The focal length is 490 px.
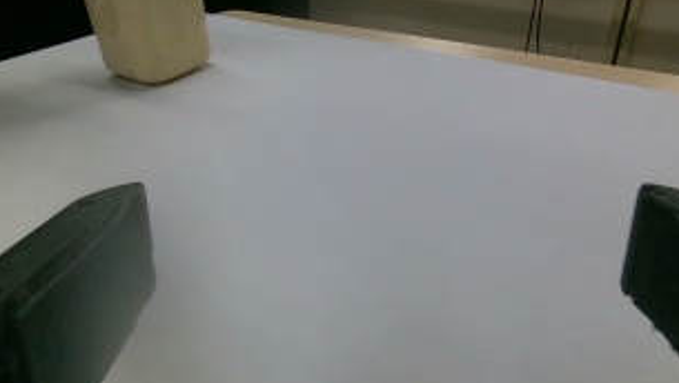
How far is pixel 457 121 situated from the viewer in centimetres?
34.5

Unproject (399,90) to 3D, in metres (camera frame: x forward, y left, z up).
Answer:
(0.396, -0.050, 0.084)

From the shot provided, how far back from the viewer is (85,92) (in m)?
0.43

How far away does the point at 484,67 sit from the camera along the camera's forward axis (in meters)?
0.43

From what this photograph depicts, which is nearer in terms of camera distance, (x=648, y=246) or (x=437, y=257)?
(x=648, y=246)

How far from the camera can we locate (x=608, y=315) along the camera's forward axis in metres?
0.20

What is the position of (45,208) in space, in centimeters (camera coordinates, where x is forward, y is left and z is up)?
(28.1, 17.1, -1.0)

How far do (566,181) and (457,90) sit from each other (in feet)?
0.47

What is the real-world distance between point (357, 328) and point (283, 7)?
1321 millimetres

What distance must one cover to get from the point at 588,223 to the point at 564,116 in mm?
126

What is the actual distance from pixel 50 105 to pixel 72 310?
411mm

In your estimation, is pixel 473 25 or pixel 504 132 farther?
pixel 473 25

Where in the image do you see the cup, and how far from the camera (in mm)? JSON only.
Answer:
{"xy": [143, 10], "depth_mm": 394}

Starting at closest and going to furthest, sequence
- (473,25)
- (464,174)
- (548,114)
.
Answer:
(464,174) < (548,114) < (473,25)

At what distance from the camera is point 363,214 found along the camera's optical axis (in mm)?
261

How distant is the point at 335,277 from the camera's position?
224 millimetres

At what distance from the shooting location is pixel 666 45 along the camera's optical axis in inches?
50.12

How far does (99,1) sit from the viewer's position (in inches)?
15.85
